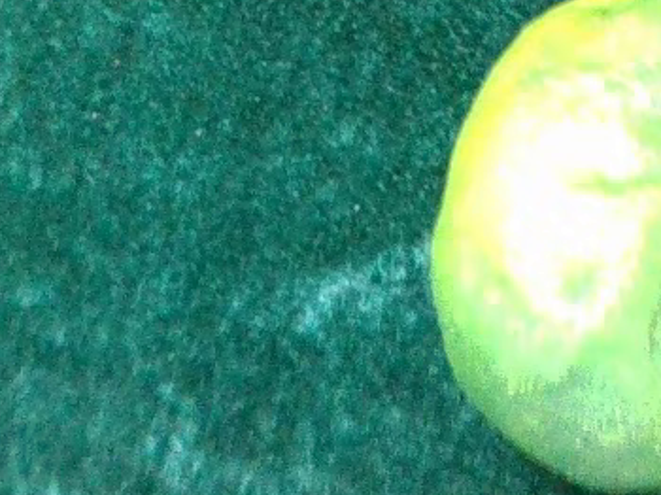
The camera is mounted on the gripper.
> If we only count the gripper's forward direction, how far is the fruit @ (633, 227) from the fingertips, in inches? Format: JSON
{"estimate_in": 1.5}
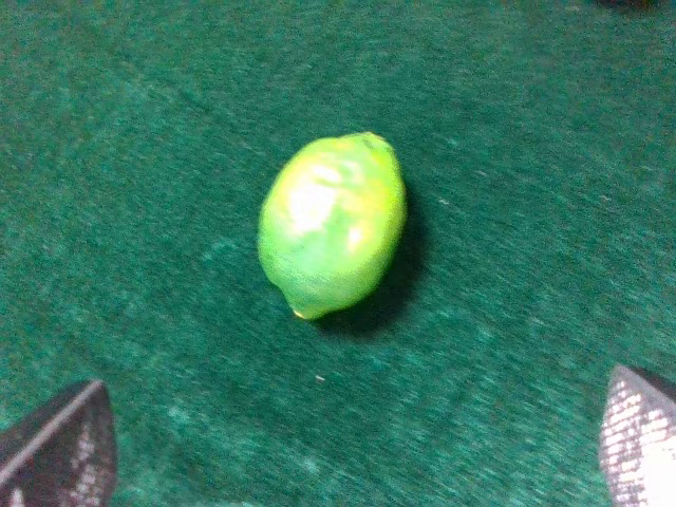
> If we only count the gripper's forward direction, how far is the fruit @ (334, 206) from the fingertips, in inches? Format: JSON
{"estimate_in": 6.0}
